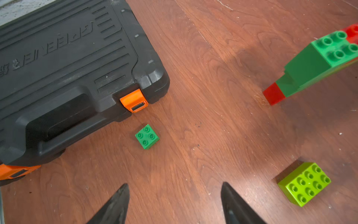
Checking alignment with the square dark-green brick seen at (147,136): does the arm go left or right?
left
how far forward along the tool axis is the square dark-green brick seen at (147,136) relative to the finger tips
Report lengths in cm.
13.2
